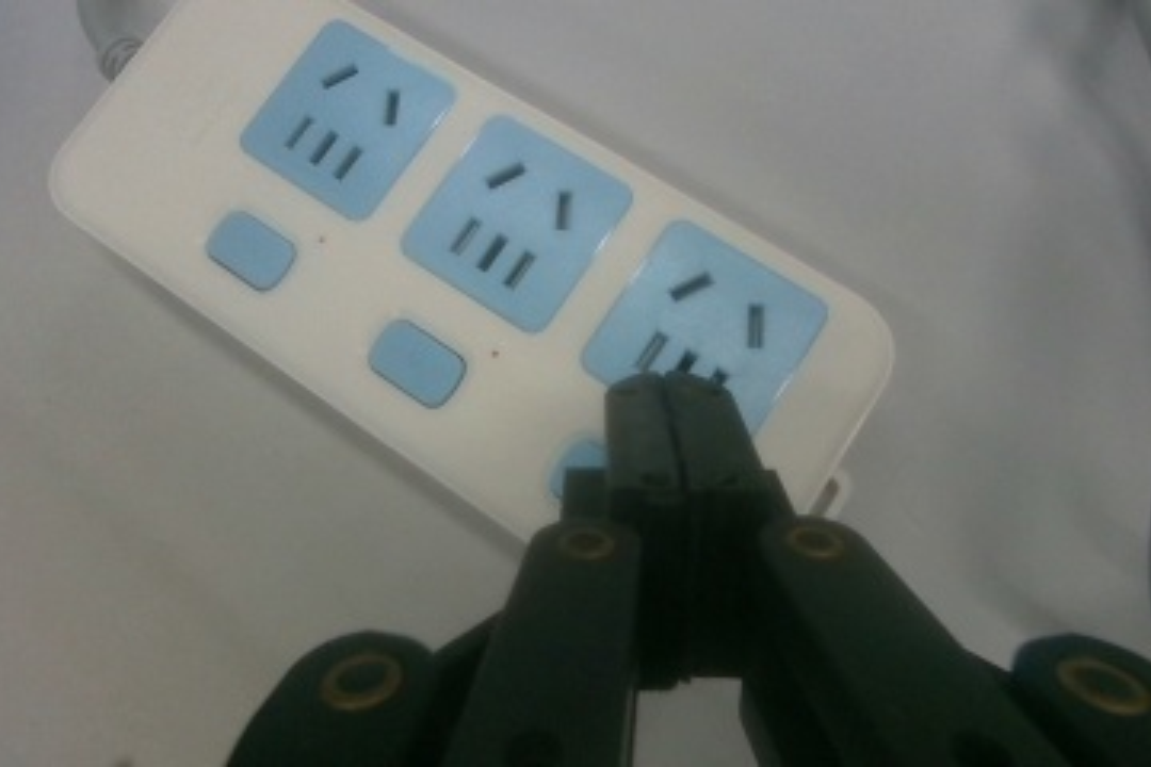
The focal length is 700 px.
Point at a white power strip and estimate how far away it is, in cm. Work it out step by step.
Pixel: (439, 254)
Edges: (375, 435), (557, 123)
Size in pixels = √((557 - 375)² + (435 - 123)²) = 361 px
Actual size ≈ 7.0 cm
Distance = focal length × actual size / size in pixels = 700 × 7.0 / 361 = 13.6 cm
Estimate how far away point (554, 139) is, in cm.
13.6
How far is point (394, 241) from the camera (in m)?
0.134
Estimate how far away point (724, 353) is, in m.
0.126
